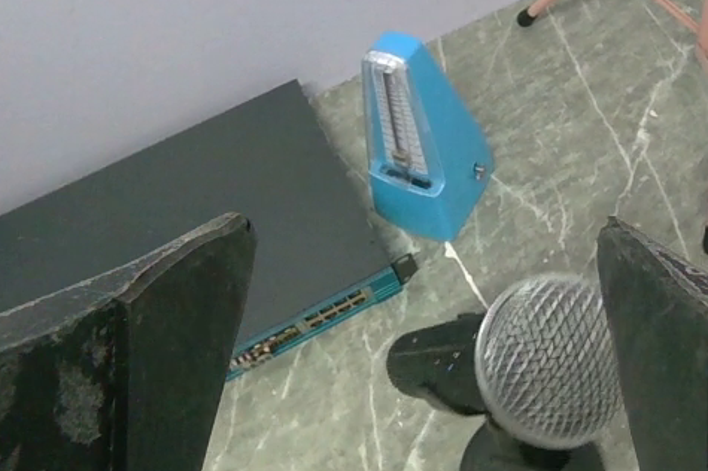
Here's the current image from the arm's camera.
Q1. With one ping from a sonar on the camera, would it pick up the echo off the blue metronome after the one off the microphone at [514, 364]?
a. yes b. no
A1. a

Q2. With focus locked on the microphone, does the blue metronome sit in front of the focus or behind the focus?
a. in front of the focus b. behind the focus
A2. b

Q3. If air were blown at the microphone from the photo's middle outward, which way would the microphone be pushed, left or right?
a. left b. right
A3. b

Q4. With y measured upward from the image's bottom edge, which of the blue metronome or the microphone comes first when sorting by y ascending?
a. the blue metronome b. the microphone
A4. b

